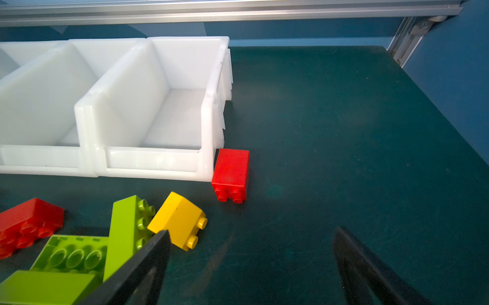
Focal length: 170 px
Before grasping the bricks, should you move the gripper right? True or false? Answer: False
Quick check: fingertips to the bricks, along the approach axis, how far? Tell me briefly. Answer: 4.3 centimeters along the approach axis.
